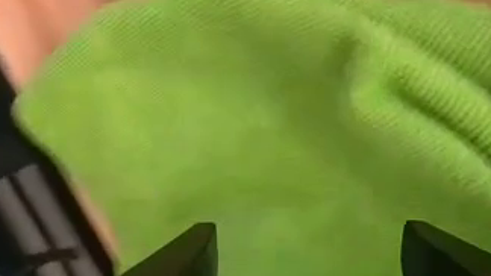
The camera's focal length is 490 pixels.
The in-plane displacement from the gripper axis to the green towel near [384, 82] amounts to 0.022 m to the right and 0.026 m up.
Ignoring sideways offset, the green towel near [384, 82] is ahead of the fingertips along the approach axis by 0.044 m.
